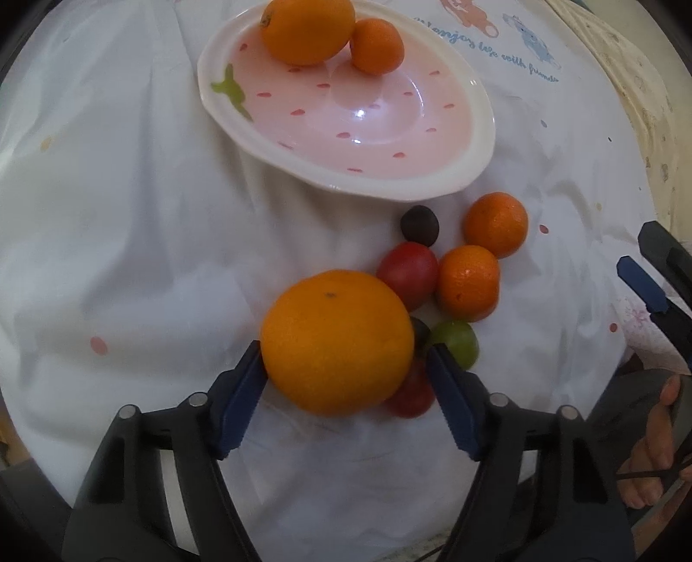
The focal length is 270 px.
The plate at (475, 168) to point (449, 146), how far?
28 millimeters
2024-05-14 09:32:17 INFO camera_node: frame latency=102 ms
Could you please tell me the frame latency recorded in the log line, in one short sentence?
The recorded frame latency is 102 ms.
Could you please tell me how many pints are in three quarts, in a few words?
Six pints.
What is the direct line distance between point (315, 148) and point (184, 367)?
128 millimeters
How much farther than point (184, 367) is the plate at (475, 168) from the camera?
37 millimeters
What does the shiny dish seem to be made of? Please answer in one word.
Ceramic
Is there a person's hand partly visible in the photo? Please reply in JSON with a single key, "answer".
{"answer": "yes"}
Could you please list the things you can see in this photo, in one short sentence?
I can see orange citrus fruits, small red, green and dark round items, a pink and white dish, a white table covering, a dark gripper and part of a person's hand.
